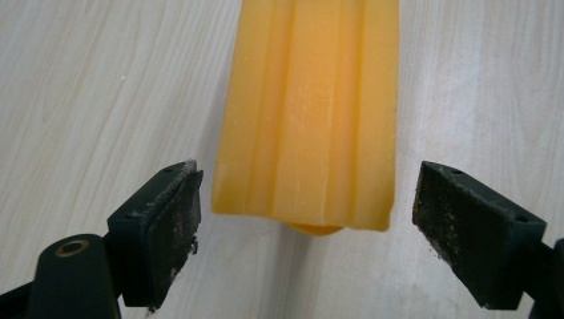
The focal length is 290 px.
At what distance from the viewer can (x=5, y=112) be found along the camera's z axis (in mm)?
232

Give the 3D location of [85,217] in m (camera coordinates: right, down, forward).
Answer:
(-0.142, 0.042, 0.207)

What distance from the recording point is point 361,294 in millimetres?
179

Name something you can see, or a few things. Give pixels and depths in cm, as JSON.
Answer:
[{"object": "block", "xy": [306, 112], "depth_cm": 11.4}]

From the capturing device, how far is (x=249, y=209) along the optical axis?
4.40 inches

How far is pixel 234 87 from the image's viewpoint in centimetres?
12.0

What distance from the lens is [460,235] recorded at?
76mm

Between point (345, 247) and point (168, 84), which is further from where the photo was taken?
point (168, 84)

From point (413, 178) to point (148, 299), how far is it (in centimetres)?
17.4

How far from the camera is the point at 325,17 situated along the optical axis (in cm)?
12.3

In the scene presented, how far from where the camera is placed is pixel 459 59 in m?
0.207

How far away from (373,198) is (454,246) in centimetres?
3.2

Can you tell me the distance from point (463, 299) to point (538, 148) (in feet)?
0.364

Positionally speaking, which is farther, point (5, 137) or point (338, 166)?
point (5, 137)

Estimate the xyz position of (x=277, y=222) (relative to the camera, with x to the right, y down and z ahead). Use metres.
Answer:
(-0.003, 0.042, 0.193)

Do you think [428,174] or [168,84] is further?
[168,84]

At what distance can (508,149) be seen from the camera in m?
0.191

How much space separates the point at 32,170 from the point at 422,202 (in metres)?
0.268
